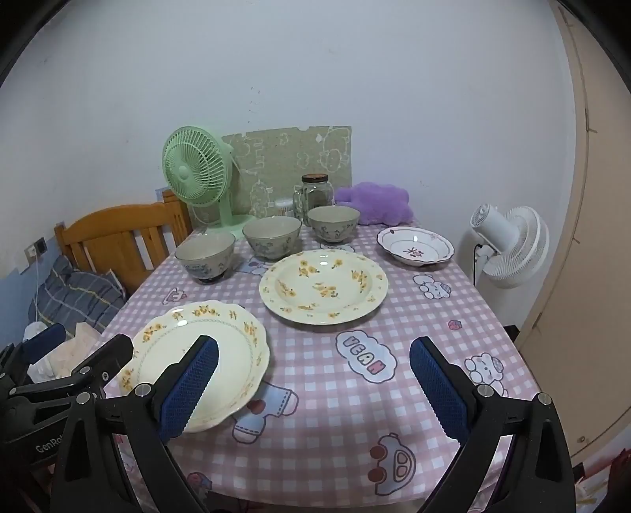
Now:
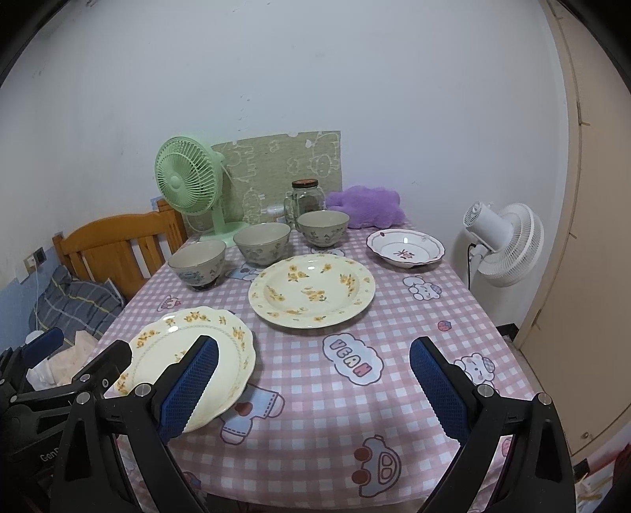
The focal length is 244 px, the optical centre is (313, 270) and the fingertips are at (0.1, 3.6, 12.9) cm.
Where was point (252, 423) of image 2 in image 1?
[265, 421]
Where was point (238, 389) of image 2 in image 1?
[252, 387]
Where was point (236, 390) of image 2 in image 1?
[249, 387]
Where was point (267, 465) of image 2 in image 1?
[281, 464]
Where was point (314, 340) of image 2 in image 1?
[326, 336]
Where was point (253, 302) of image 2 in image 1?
[264, 297]
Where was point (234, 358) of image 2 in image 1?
[245, 355]
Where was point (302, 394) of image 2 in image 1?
[316, 391]
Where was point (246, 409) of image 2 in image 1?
[259, 407]
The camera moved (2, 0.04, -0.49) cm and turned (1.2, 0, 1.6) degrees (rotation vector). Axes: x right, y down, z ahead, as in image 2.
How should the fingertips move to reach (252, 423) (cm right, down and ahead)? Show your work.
Match in image 1: (265, 421)
Lens distortion: too large to triangulate
Estimated depth ≈ 22.4 cm
Right of the camera ≈ -6.7 cm
Down from the camera ≈ 16.8 cm
Offset = (right, down, depth) - fingertips = (-6.7, 16.8, 22.4) - (0.1, 3.6, 12.9) = (-6.8, 13.2, 9.5) cm
Between the fingers? no
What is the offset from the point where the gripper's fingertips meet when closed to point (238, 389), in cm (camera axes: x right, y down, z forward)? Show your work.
Match in image 1: (252, 387)
Lens distortion: too large to triangulate
Estimated depth ≈ 22.8 cm
Right of the camera ≈ -7.9 cm
Down from the camera ≈ 12.6 cm
Offset = (right, down, depth) - fingertips = (-7.9, 12.6, 22.8) - (0.1, 3.6, 12.9) = (-8.0, 9.0, 9.9) cm
Between the fingers? no
